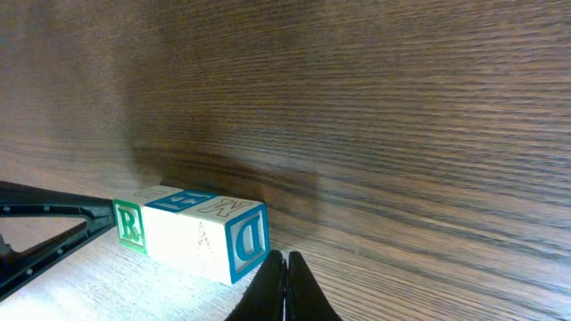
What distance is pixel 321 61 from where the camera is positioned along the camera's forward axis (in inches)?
4.56

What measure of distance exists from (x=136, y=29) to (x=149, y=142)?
0.228ft

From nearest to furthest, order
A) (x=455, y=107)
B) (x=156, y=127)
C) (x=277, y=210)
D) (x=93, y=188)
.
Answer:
(x=455, y=107)
(x=277, y=210)
(x=156, y=127)
(x=93, y=188)

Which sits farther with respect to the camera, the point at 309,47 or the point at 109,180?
the point at 109,180

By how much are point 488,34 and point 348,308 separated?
0.12 metres

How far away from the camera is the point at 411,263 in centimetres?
11.1

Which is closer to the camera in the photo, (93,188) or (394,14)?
(394,14)

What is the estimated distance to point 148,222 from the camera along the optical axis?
0.15 m

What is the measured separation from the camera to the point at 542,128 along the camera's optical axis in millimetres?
83

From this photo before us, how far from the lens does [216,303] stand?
0.18 metres

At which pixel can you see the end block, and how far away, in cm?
[247,240], 13.1 cm

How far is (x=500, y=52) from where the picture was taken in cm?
8.5

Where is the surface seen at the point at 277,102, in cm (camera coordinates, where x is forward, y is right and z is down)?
(13.1, -0.3, -2.6)

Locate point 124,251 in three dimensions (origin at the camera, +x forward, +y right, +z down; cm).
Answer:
(23.7, -13.1, 7.6)

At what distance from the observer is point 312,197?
5.12 inches

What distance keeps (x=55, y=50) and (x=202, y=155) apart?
0.18 metres

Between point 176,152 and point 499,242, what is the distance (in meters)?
0.16

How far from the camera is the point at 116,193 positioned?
0.741 ft
